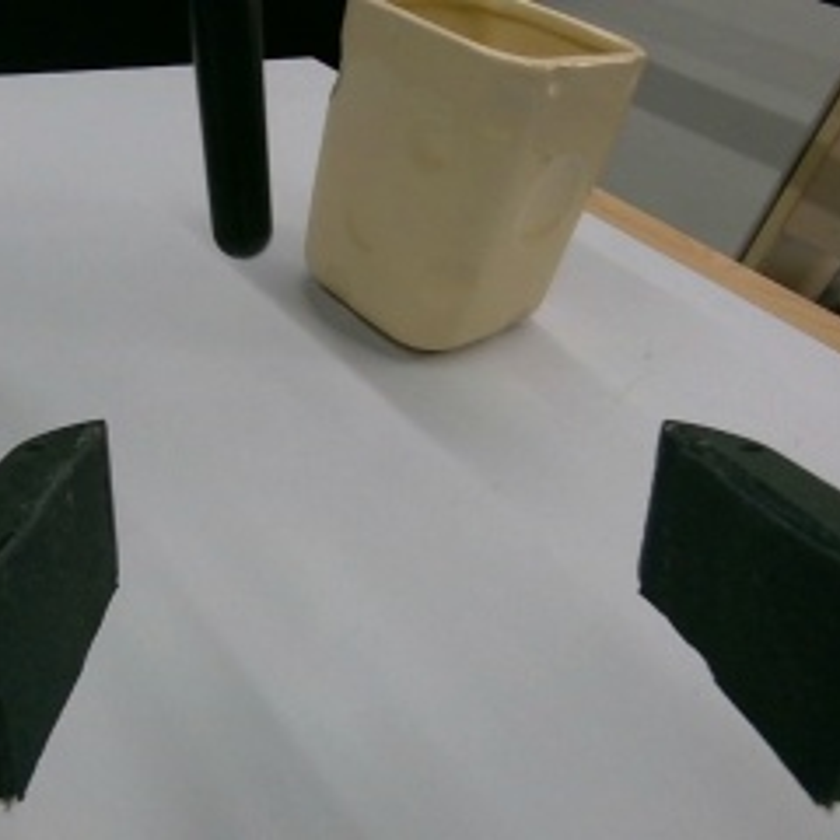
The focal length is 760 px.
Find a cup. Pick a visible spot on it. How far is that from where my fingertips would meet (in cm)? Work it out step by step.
Where the fingertips would meet: at (373, 464), depth ≈ 11.2 cm
Cup: at (481, 96), depth ≈ 22.1 cm
Ahead = object depth − fingertip depth = 22.1 − 11.2 = 10.9 cm
Right of the fingertips ≈ 4.0 cm
Down from the fingertips ≈ -10.1 cm
Distance = √(ahead² + right² + down²) = √(10.9² + 4.0² + (-10.1)²) = 15.4 cm
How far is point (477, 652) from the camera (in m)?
0.192
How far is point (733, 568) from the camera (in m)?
0.084
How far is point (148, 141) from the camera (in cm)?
40.0
